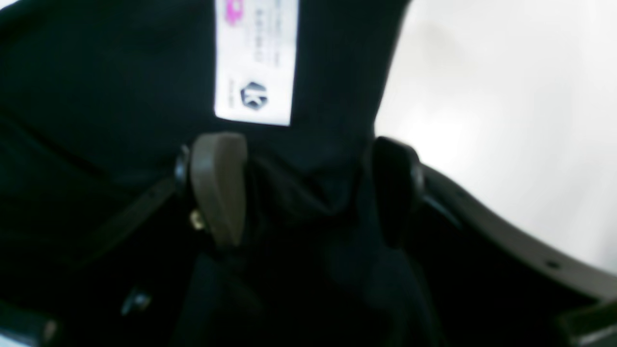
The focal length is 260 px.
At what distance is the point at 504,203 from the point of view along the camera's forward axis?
150 mm

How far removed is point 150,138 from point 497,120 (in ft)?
0.59

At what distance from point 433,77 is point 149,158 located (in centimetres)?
14.8

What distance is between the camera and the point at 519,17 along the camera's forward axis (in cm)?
13.6

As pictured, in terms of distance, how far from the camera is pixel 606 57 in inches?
5.57

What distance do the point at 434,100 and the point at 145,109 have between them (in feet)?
0.47

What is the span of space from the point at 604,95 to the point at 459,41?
0.298 ft

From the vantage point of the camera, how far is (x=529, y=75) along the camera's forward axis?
14.0cm

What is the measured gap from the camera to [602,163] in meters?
0.15

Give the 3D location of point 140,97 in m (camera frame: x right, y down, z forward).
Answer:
(-0.078, -0.035, 0.121)

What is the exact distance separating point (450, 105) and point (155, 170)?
0.15m

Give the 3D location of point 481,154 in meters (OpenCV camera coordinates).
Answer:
(0.095, -0.011, 0.145)

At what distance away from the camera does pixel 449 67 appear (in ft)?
0.45

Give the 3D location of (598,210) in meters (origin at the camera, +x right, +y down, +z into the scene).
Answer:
(0.170, 0.022, 0.153)

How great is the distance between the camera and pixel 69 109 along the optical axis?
0.395 feet

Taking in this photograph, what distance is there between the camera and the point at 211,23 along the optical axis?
127 millimetres

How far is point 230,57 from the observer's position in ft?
0.42

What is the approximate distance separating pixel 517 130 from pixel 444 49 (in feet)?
0.20
